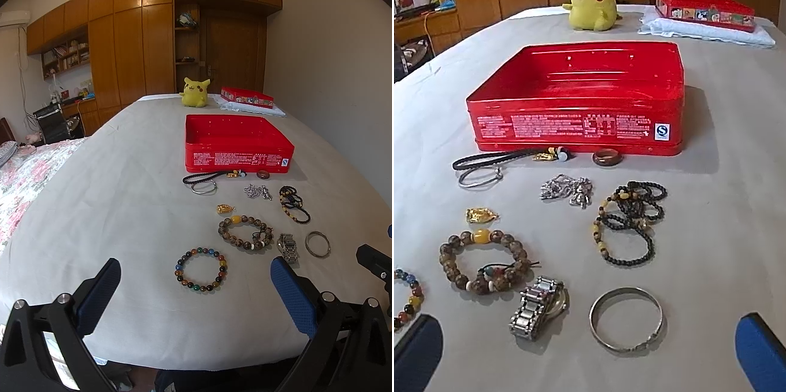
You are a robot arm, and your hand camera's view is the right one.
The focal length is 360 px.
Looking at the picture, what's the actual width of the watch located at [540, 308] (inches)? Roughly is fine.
Best guess: 1 in.
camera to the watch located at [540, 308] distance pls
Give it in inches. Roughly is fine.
It's 9 in away.
